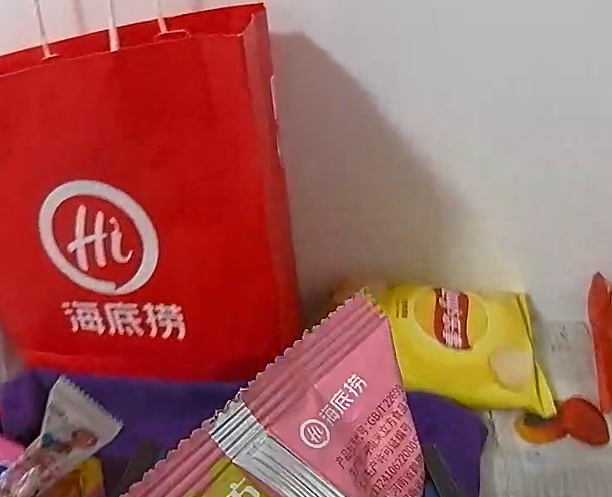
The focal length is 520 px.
**Quick check: how far is the point at (x=333, y=139) from the point at (x=452, y=164)?
a. 0.06 m
b. 0.09 m**
b

**What's the as-the-crow-flies distance from the point at (x=603, y=267) to the point at (x=611, y=357)?
a. 0.09 m
b. 0.16 m**
a

**What depth does the camera see the point at (x=452, y=164) at?
a. 0.38 m
b. 1.14 m
c. 1.99 m
d. 0.66 m**
a

**Compute the depth of the point at (x=594, y=78) in camera coordinates.
a. 0.33 m
b. 0.73 m**
a

**Is the point at (x=122, y=142) in front of the point at (x=333, y=139), as seen from the camera?
a. Yes
b. No**
a

